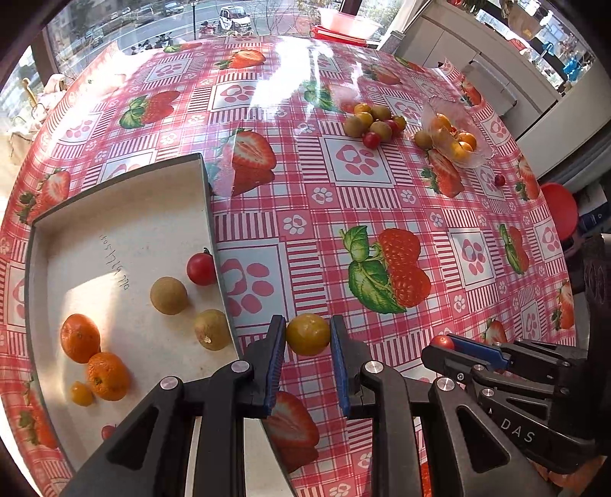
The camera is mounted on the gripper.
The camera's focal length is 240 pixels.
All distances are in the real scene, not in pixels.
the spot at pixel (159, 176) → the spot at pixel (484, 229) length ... 37.1 cm.
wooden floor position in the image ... Not found.
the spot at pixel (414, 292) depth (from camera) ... 20.0 cm.
